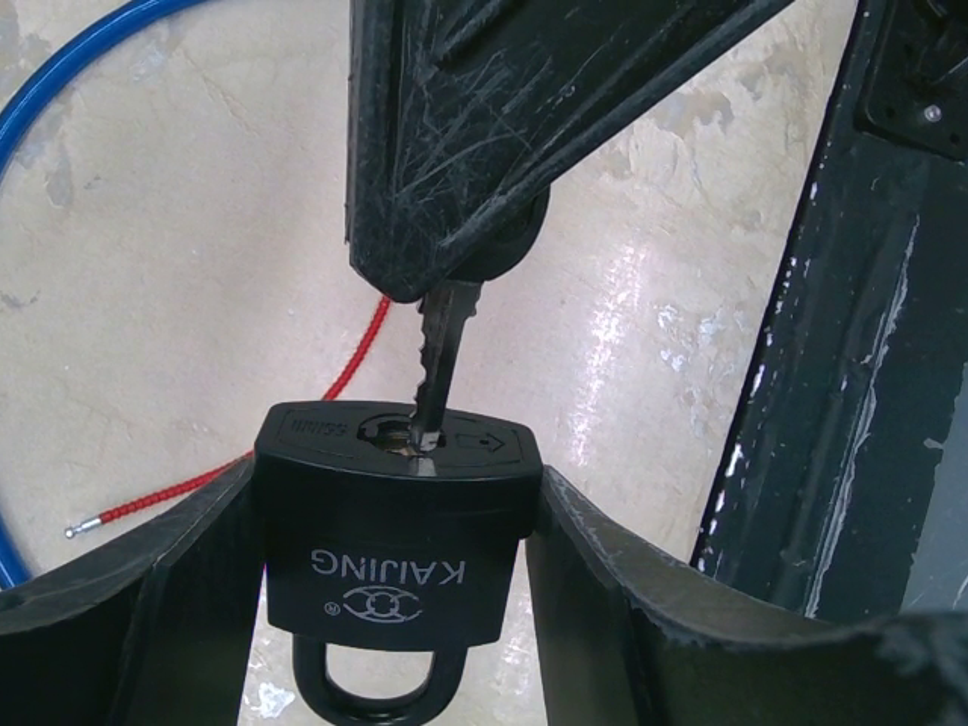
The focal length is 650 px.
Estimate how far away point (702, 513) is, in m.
0.342
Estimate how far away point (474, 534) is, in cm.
12.5
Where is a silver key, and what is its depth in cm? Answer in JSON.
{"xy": [448, 306], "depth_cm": 11.2}
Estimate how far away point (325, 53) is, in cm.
34.4
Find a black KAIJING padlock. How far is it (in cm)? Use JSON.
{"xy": [398, 525], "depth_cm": 12.3}
